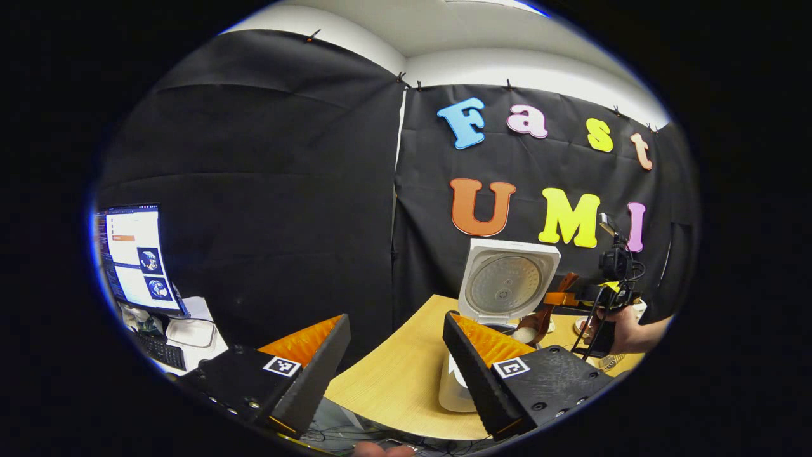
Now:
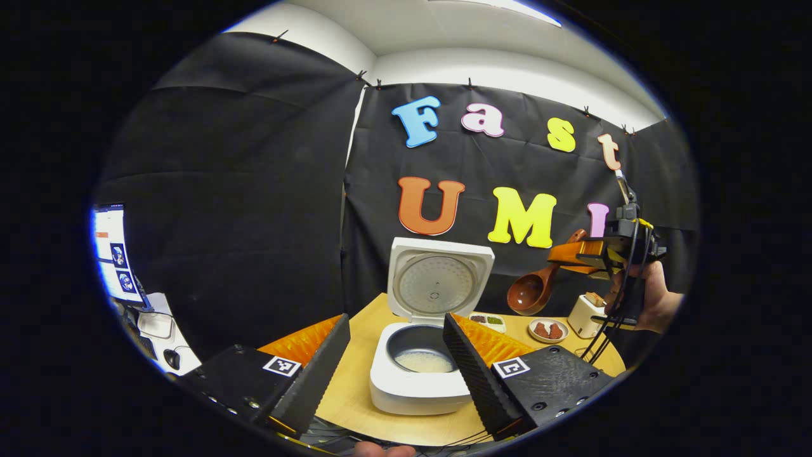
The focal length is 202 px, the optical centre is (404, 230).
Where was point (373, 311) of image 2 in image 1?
[428, 312]
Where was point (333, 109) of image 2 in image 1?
[379, 111]
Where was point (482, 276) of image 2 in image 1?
[548, 275]
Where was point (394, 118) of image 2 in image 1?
[440, 119]
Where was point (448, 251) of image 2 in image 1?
[521, 250]
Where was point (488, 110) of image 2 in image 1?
[530, 111]
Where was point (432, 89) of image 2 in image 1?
[473, 91]
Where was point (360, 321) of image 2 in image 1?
[416, 322]
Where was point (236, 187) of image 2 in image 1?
[286, 188]
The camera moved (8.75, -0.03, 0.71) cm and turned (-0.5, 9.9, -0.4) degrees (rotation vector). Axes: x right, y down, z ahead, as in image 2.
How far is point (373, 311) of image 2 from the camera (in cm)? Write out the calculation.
In image 1: (428, 312)
Lens distortion: too large to triangulate
Estimated depth: about 71.2 cm
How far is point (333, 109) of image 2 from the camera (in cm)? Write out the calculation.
In image 1: (379, 111)
Lens distortion: too large to triangulate
Estimated depth: about 78.2 cm
